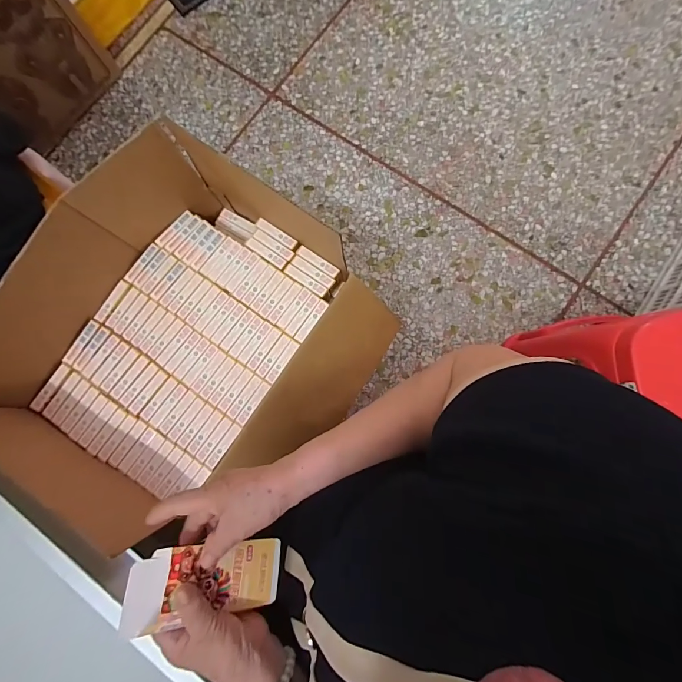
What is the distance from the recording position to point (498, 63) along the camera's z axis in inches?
48.91

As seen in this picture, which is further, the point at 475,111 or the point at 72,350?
the point at 475,111

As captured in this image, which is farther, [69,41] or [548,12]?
[548,12]

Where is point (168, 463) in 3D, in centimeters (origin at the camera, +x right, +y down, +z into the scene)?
(-31.0, 22.1, 64.9)

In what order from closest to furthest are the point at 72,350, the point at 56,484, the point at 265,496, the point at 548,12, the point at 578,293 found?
the point at 265,496
the point at 56,484
the point at 72,350
the point at 578,293
the point at 548,12

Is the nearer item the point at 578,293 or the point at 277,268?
the point at 277,268

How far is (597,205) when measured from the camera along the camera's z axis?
1.163 meters

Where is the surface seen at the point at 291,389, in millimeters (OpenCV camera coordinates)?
(-93, 92, 686)

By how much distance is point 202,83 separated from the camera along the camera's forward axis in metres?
1.313

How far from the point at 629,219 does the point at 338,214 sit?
0.931 metres

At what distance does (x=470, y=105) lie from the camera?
1.226 meters

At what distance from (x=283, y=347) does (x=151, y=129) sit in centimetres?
39.8

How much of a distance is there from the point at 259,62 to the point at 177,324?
3.797 ft

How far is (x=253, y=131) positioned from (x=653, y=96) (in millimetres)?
1349

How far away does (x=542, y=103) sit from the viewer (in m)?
1.220

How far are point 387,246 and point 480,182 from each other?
14.77 inches

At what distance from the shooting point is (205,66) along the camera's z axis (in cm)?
132.1

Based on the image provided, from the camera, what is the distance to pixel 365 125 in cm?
125.0

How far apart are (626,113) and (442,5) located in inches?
29.24

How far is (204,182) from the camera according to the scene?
0.704 meters

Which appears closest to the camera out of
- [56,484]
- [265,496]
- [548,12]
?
[265,496]

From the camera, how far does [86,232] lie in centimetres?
59.3

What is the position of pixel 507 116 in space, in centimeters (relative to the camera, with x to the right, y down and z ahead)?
(56.2, -75.7, 121.7)
